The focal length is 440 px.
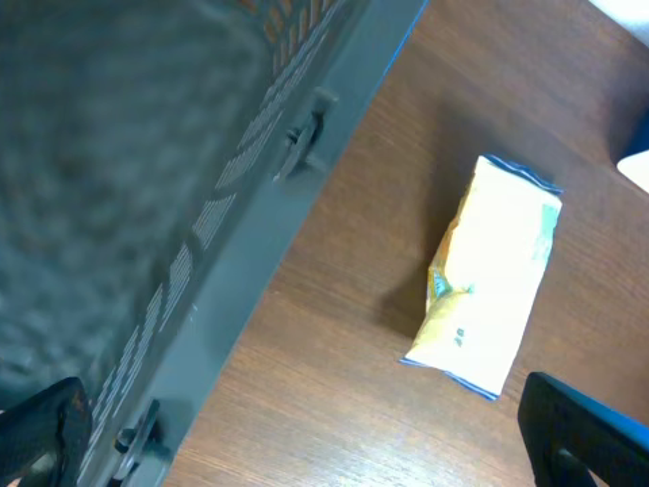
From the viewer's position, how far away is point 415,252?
439 millimetres

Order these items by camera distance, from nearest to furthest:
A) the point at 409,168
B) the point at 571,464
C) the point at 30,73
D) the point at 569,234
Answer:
the point at 571,464 → the point at 30,73 → the point at 409,168 → the point at 569,234

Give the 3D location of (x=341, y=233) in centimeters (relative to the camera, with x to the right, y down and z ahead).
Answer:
(1.6, -1.0, 42.0)

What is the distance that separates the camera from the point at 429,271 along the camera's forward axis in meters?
0.44

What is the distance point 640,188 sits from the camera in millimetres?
502

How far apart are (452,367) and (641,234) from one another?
0.29 metres

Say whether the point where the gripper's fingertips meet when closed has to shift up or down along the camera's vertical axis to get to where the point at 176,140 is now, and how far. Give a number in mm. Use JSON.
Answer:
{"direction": "up", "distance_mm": 121}

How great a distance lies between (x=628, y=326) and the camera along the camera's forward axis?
503mm

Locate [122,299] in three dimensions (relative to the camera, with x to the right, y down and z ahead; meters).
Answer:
(-0.169, 0.047, 0.359)

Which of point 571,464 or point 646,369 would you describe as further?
point 646,369

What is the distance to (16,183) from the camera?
1.114 ft

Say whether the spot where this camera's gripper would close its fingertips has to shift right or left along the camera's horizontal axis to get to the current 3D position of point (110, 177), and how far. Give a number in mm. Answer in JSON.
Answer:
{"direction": "left", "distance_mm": 173}

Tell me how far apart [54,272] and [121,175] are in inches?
3.76

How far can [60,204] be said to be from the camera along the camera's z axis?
13.67 inches

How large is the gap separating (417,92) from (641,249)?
0.32 metres

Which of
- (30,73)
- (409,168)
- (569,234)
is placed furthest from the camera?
(569,234)

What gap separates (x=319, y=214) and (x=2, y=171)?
0.871ft

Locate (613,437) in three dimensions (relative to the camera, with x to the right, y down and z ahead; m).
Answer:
(0.045, 0.030, 0.070)

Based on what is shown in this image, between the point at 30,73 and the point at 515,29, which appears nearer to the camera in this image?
the point at 30,73

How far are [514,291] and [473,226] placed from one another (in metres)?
0.08

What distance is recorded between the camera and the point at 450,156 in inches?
17.56

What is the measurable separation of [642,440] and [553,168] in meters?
0.47

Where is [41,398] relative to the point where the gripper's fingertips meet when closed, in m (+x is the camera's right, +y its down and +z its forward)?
(-0.048, -0.005, -0.017)

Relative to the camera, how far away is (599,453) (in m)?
0.07

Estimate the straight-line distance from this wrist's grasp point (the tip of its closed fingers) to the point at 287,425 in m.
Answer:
0.35

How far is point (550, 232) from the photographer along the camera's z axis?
435 mm
